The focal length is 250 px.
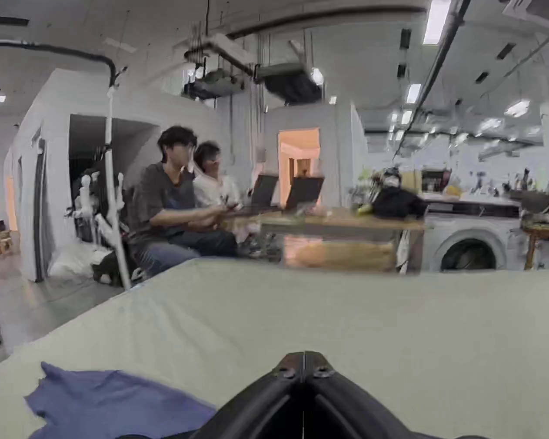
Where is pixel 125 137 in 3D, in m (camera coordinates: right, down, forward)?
(-3.122, -1.761, 4.486)

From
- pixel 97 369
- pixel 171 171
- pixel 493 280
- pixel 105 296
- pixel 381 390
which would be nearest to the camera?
pixel 381 390

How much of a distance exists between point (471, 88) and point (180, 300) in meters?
9.736

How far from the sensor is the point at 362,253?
1595 millimetres

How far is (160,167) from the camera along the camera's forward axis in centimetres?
136.7

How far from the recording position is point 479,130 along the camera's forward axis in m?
5.979

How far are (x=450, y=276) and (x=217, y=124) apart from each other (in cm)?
613.7

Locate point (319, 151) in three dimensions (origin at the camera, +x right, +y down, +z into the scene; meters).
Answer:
(1.107, -1.717, 6.035)

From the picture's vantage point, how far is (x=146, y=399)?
1.000 feet

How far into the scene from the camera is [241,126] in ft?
19.640

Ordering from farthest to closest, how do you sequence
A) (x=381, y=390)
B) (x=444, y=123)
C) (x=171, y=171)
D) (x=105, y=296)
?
(x=444, y=123) > (x=105, y=296) > (x=171, y=171) > (x=381, y=390)

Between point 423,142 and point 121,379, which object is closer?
point 121,379

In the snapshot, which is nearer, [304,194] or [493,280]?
[493,280]

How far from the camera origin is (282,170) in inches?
258.43

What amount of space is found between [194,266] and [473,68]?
916.8 centimetres

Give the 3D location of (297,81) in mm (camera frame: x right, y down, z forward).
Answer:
(420, -2988, 4838)

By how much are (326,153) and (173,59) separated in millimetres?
4330

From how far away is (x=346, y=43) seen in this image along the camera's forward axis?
561.9 cm

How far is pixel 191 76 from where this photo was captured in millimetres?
4990

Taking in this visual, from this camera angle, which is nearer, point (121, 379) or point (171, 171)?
point (121, 379)

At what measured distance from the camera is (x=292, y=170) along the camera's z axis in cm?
657.5

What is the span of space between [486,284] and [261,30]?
4.578 metres

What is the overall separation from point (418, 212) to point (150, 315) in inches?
47.86
